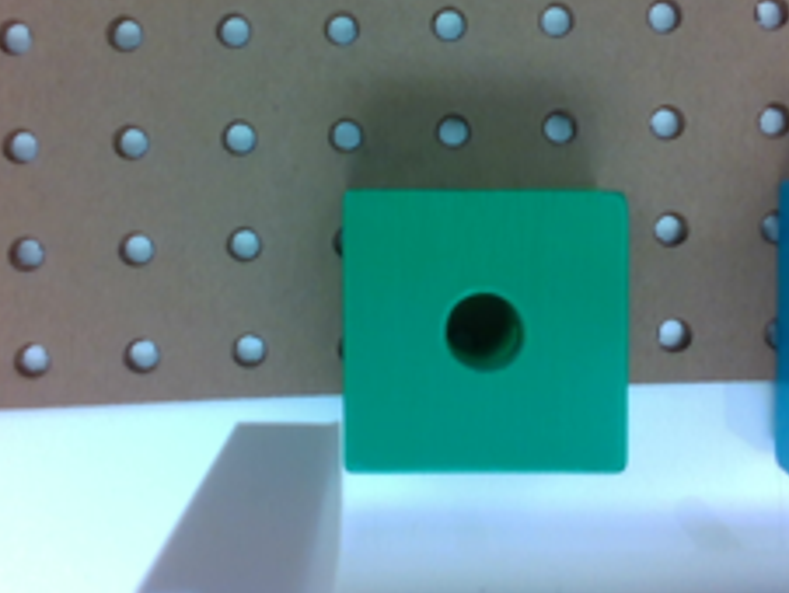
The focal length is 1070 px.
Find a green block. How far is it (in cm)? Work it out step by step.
Position in the image: (445, 399)
Endpoints: (347, 329), (626, 329)
Apparent size = 626 - 347 = 279 px
Physical size ~ 5.6 cm
Distance = focal length * physical size / apparent size = 1070 * 5.6 / 279 = 21.5 cm
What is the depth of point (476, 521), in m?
0.250
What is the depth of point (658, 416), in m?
0.250
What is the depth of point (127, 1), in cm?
24.3
